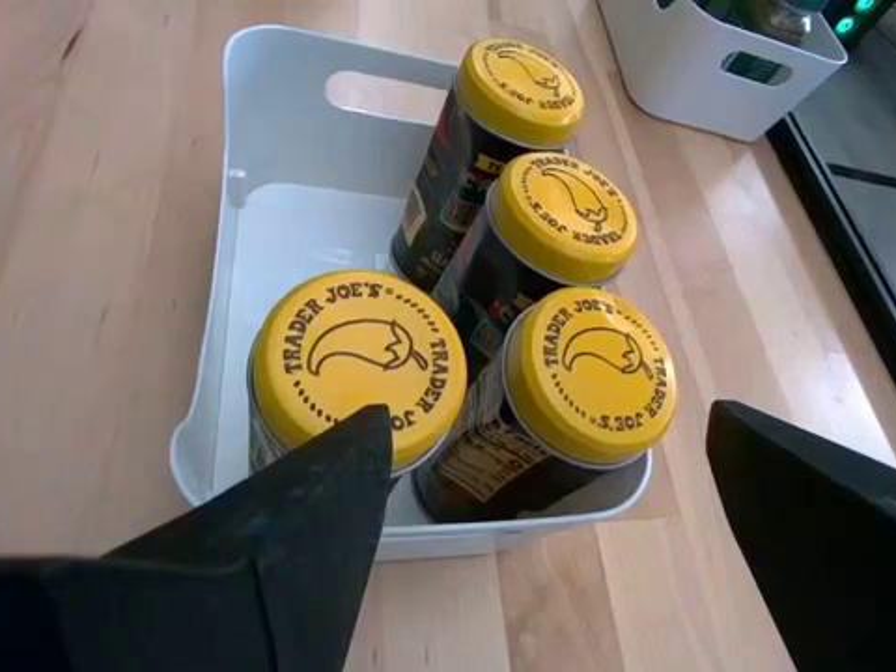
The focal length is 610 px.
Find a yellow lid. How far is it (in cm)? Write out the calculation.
Position in the image: (357, 342)
Edge pixels: (256, 342), (466, 389)
Size in pixels = √((466 − 256)² + (389 − 342)²) = 215 px
Real size ≈ 4.8 cm
Depth = focal length × real size / size in pixels = 610 × 4.8 / 215 = 13.6 cm
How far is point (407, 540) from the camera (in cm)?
16.3
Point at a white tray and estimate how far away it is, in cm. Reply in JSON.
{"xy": [323, 159], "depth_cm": 28.7}
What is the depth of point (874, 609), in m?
0.07
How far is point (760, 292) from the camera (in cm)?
38.9
